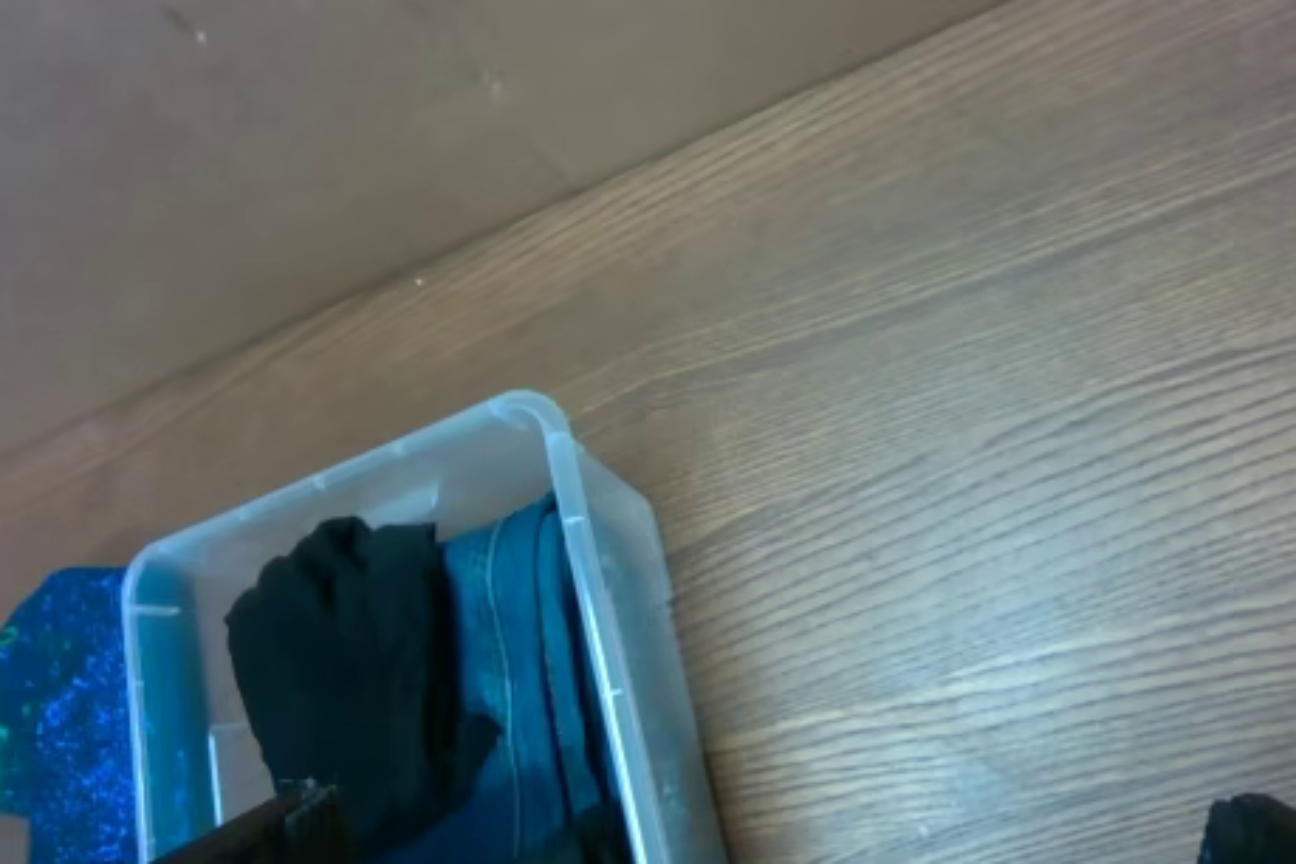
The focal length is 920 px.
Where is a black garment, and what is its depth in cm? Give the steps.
Location: (340, 622)
Endpoints: (313, 534), (407, 839)
Apparent size = sqrt((407 - 313)^2 + (839 - 534)^2) = 319 px
Actual size: about 16.6 cm
Distance from the camera = focal length * actual size / apparent size = 920 * 16.6 / 319 = 47.9 cm
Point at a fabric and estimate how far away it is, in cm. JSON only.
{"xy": [520, 653], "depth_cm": 47.4}
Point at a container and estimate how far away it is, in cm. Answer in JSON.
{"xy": [464, 470], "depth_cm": 47.2}
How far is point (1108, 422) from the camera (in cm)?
48.3
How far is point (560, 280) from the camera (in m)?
0.61
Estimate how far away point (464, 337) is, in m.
0.63
